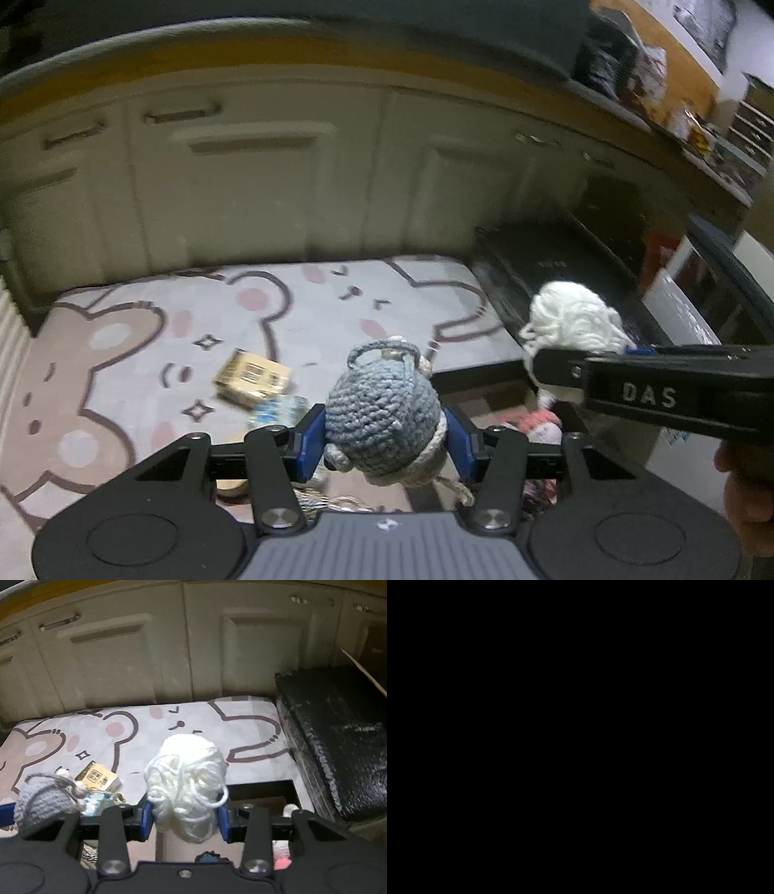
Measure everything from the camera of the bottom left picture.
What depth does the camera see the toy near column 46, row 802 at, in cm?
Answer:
15.2 cm
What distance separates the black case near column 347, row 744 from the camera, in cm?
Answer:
36.4 cm
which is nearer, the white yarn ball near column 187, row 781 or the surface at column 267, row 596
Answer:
the white yarn ball near column 187, row 781
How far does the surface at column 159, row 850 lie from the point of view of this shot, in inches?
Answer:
12.2 in
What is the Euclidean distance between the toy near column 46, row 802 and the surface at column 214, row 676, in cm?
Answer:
47.8 cm
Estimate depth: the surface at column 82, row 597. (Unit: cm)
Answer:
39.4 cm
